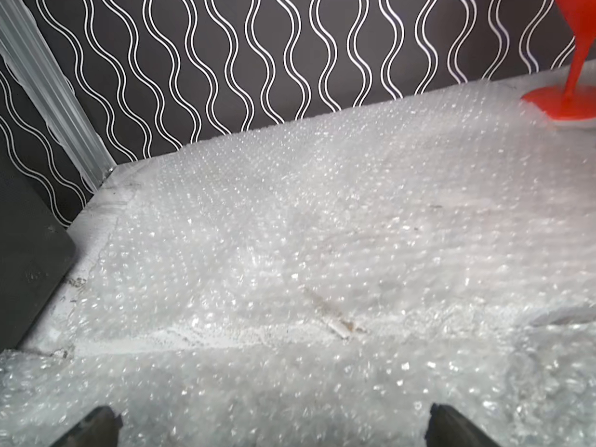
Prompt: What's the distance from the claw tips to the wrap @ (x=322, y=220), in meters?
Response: 0.194 m

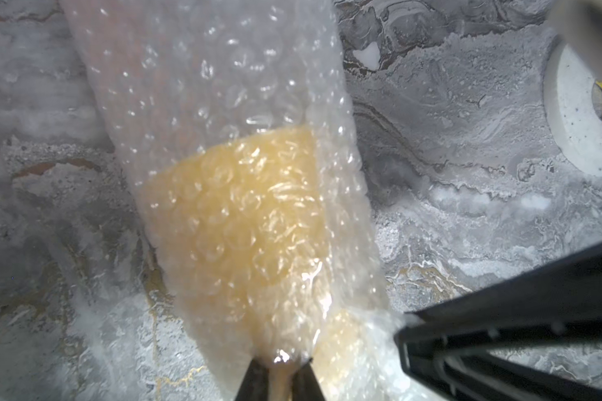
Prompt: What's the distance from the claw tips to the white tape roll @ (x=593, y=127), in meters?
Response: 0.323 m

